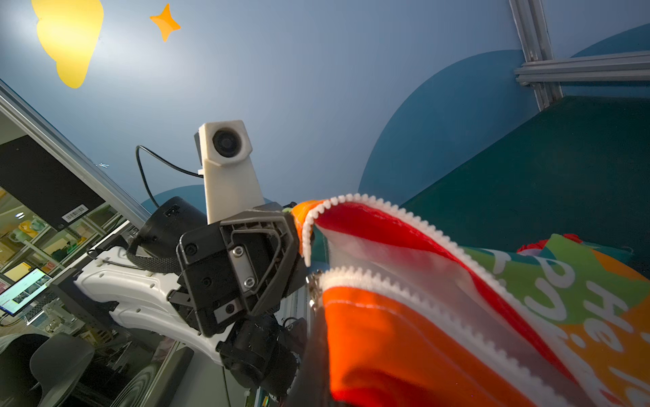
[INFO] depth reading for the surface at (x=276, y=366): 0.375m
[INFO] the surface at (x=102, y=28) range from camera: 0.488m
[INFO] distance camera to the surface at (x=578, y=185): 0.367m
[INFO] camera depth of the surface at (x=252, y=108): 0.557m
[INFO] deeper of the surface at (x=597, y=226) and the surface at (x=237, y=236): the surface at (x=597, y=226)
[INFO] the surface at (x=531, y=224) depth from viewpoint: 0.369m
